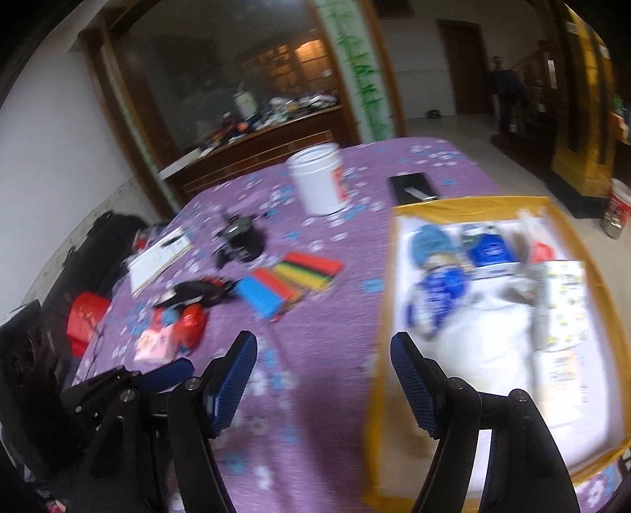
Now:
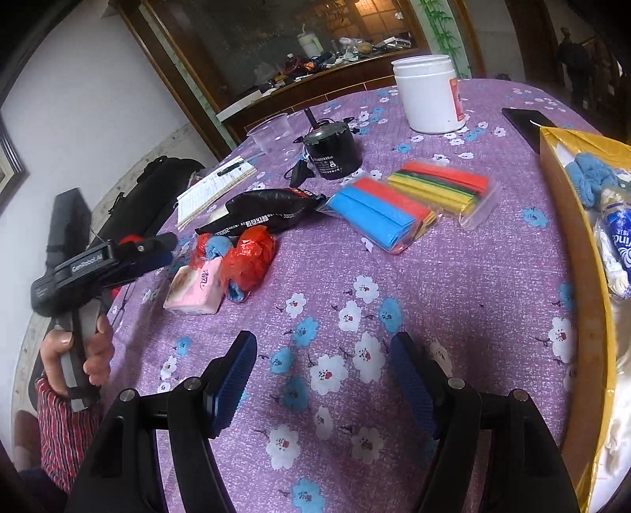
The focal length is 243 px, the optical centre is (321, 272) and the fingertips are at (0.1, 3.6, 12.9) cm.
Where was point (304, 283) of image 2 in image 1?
[223, 342]
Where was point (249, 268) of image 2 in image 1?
[191, 333]
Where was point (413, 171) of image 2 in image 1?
[290, 261]
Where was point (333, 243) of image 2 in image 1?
[240, 315]
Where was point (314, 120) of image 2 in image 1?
[229, 220]
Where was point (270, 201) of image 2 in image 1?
[200, 290]
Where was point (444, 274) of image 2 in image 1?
[301, 332]
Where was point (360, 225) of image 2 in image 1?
[254, 304]
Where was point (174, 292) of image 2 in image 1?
[142, 349]
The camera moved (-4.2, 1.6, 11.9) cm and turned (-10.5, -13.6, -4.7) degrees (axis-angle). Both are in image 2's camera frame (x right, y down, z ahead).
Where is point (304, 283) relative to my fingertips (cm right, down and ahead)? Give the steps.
In image 1: (223, 342)
Lens distortion: too large to triangulate
Depth ≈ 18.4 cm
Right of the camera = (x − centre x) × depth / focal length = (304 − 321) × 18.4 / 243 = -1.3 cm
Down from the camera = (y − centre y) × depth / focal length = (283 − 272) × 18.4 / 243 = 0.8 cm
From the fingertips = (right, down, depth) − fingertips = (-1.3, 0.8, 18.4) − (0.1, 3.6, 12.9) = (-1.4, -2.8, 5.5) cm
Between the fingers? no
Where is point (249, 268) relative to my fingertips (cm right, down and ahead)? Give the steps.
In image 1: (191, 333)
Lens distortion: too large to triangulate
Depth ≈ 18.7 cm
Right of the camera ≈ -5.7 cm
Down from the camera ≈ -0.3 cm
From the fingertips = (right, down, depth) − fingertips = (-5.7, -0.3, 18.7) − (0.1, 3.6, 12.9) = (-5.8, -3.9, 5.8) cm
Between the fingers? no
